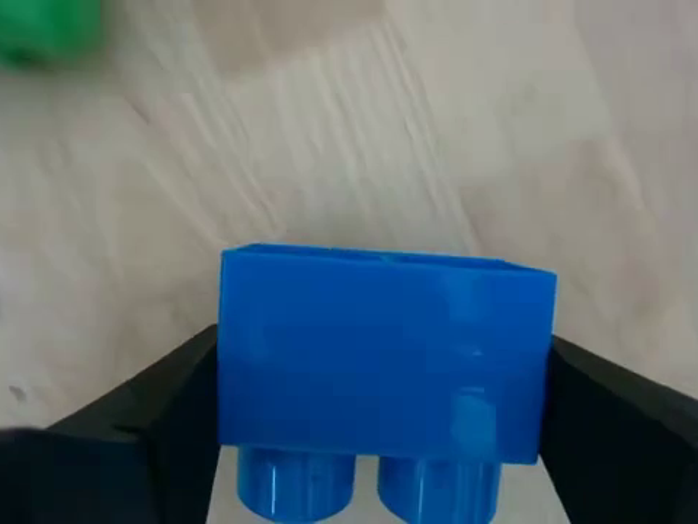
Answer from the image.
estimated depth of the blue building block at (386, 363) = 8 cm.
farther target (the spot at pixel (388, 453), the spot at pixel (627, 201)) = The spot at pixel (627, 201).
the spot at pixel (586, 483) camera depth = 8 cm.
